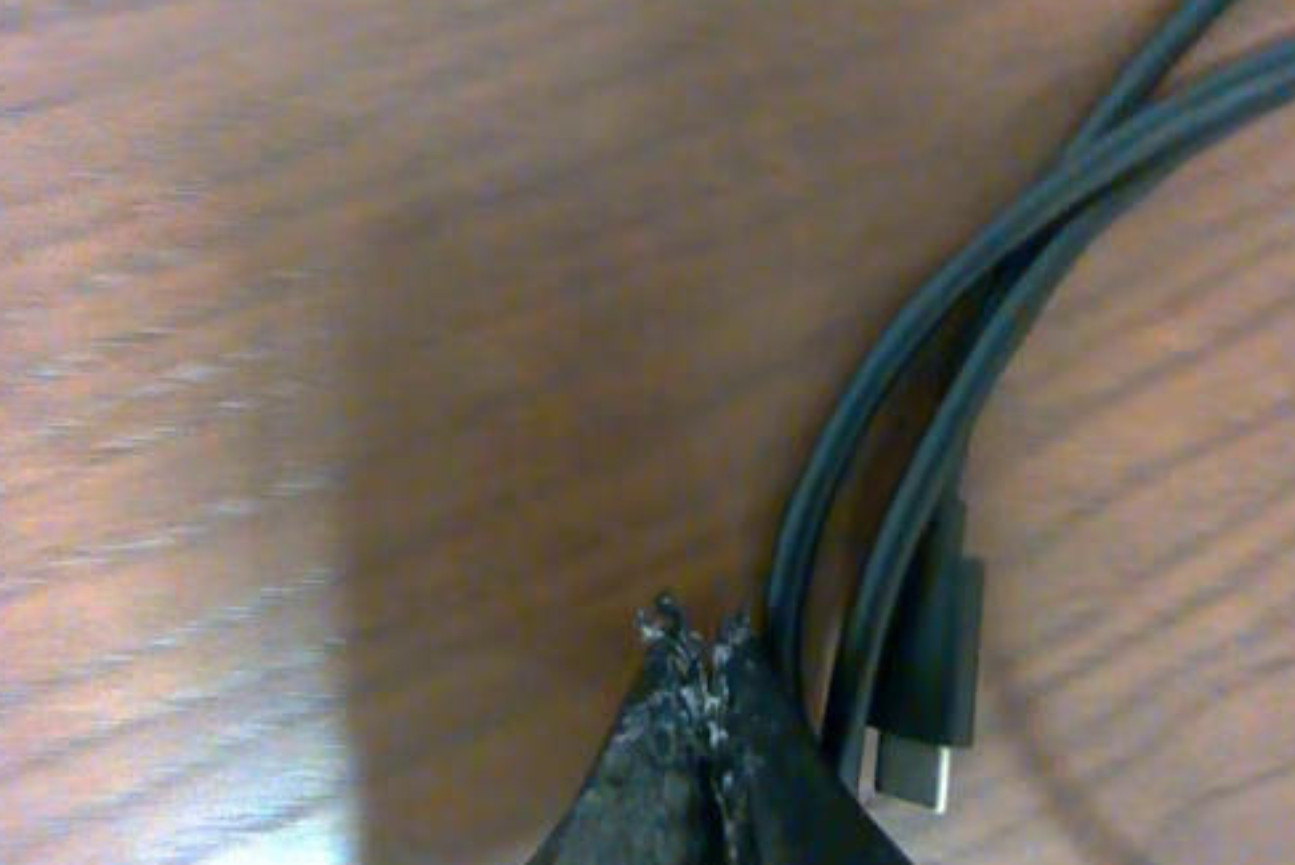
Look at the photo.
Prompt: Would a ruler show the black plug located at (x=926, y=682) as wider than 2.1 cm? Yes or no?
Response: No.

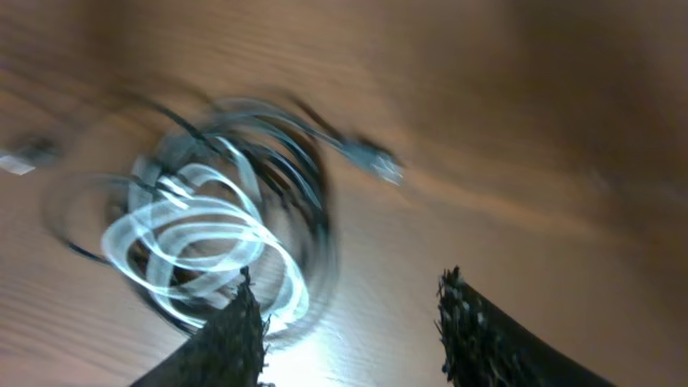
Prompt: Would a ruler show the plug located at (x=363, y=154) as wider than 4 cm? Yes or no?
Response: No.

